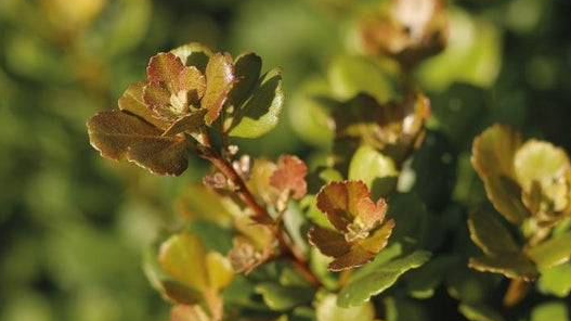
From this vantage point, how far off is the rosette of leaves @ <186, 107>? (Unit: cm) No need to be exact. Tell me briefly. 23 cm, roughly.
Roughly how long would you say the bronze-tinted leaf @ <137, 142> is? (Unit: cm) No need to be exact. Answer in a sentence. It measures roughly 2 cm.
distance camera the bronze-tinted leaf @ <137, 142>
(Unit: cm) No need to be exact. Tell me briefly. 22 cm.
How long is the rosette of leaves @ <186, 107> in actual size? (Unit: cm) No need to be exact. Answer in a sentence. I'd guess 3 cm.
